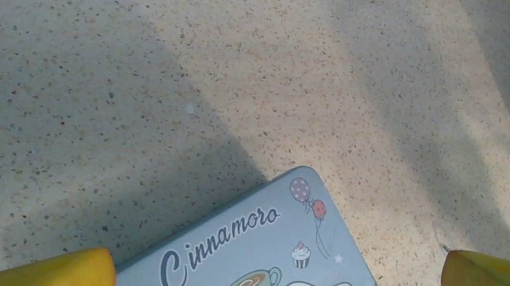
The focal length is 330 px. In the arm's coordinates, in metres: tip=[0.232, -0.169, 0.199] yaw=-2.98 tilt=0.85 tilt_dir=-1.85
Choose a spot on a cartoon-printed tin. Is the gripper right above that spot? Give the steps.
Cartoon-printed tin: at (270, 274)
Going straight down, the gripper lands at: (192, 253)
Offset right in the image ≈ 0.050 m
Offset up in the image ≈ -0.013 m
Image right, in the arm's axes = (cos(yaw), sin(yaw)) = (cos(-2.98), sin(-2.98)) = (-0.987, -0.161)
Image up, in the arm's axes = (-sin(yaw), cos(yaw)) = (0.161, -0.987)
Move = offset right × image right + offset up × image up = 0.050 × (-0.987, -0.161) + (-0.013) × (0.161, -0.987) = (-0.051, 0.005) m
Goal = tip + move = (0.232, -0.169) + (-0.051, 0.005) = (0.181, -0.164) m
Length of the move = √((-0.051)² + 0.005²) = 0.051 m
Lined up (within 0.02 m)? 0.051 ≥ 0.02, so no
